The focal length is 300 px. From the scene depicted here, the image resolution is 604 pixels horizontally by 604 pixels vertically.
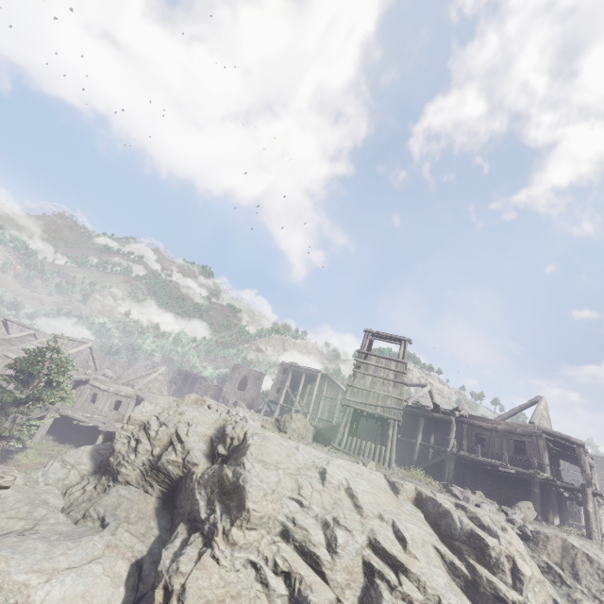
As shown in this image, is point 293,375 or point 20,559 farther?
point 293,375

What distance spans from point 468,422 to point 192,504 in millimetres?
21003

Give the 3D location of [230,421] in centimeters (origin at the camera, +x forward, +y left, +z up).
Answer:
(1458, 344, -576)

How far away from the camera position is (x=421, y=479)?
1595 centimetres

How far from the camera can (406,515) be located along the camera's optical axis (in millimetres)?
11297

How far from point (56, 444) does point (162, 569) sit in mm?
23216

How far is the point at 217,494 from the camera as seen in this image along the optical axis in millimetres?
10711

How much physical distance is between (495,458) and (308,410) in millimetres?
21751

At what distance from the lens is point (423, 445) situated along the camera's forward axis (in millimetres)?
22500

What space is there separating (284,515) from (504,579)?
24.3 feet

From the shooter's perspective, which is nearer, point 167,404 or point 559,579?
point 559,579

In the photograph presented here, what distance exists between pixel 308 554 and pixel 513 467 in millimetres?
15835

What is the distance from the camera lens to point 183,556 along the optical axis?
9031 mm

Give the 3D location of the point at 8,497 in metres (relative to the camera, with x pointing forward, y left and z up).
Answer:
(11.75, 11.40, -7.62)

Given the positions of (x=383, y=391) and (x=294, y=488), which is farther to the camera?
(x=383, y=391)

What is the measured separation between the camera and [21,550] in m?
8.77

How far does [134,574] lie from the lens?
1003 centimetres

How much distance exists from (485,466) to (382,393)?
7.97 m

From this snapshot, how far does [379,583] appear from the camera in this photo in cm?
934

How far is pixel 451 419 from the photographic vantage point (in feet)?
72.8

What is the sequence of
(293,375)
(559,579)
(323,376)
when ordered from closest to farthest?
(559,579) → (323,376) → (293,375)

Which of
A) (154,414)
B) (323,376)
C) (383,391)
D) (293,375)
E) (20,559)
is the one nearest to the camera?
(20,559)

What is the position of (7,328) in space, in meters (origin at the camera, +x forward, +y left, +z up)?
(36.75, 35.89, -3.27)
